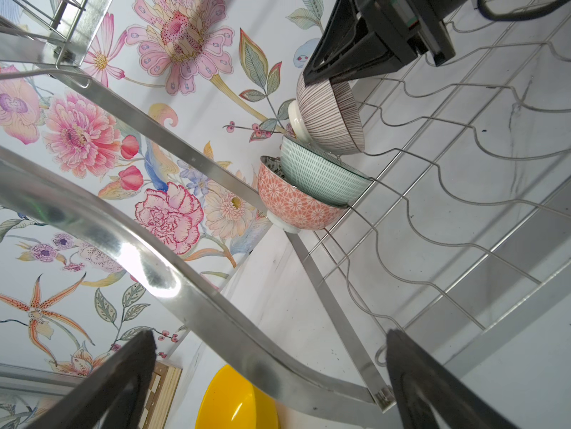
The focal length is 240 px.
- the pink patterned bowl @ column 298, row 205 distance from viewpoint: 0.242 metres
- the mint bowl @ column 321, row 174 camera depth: 0.236 metres
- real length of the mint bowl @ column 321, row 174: 0.097 metres
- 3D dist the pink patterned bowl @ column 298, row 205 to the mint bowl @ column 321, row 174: 0.035 metres
